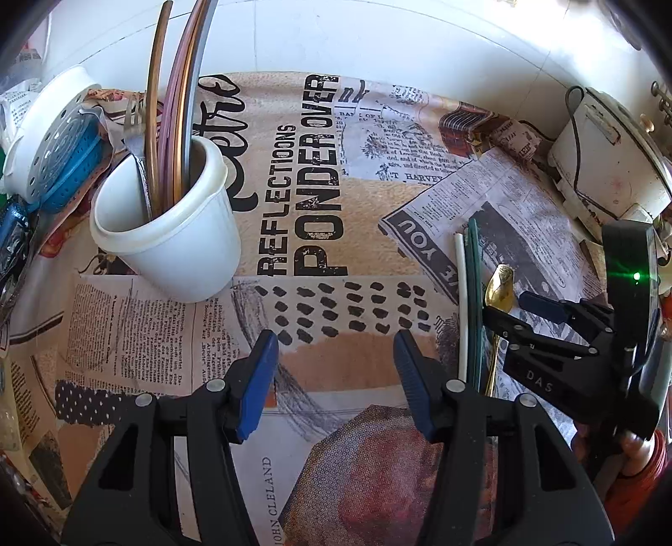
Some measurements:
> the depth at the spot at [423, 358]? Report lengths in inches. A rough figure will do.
4
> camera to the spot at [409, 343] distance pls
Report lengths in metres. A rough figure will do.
0.10
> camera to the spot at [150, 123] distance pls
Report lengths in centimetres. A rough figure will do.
11
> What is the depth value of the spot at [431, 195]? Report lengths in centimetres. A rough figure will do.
26
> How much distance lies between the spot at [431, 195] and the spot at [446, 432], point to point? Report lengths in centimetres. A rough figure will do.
24
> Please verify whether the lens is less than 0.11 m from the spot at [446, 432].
yes
